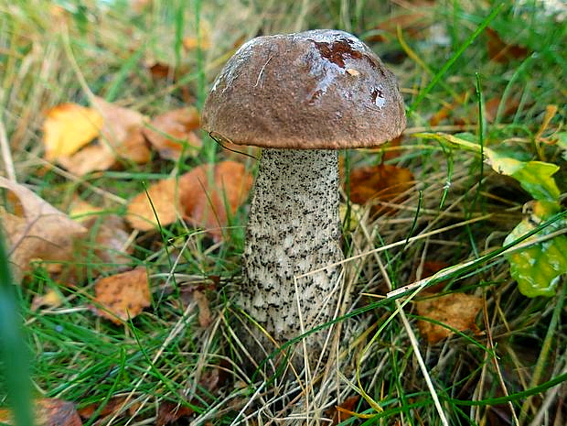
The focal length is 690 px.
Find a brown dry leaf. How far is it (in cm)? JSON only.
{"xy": [193, 199], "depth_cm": 36.5}
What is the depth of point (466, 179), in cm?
32.4
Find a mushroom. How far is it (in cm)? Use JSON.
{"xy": [298, 164], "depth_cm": 26.0}
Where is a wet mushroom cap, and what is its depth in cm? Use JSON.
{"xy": [305, 93], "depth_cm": 23.1}
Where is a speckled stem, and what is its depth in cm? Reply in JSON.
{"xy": [293, 243], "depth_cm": 27.1}
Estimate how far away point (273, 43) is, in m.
0.242
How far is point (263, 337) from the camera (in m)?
0.288
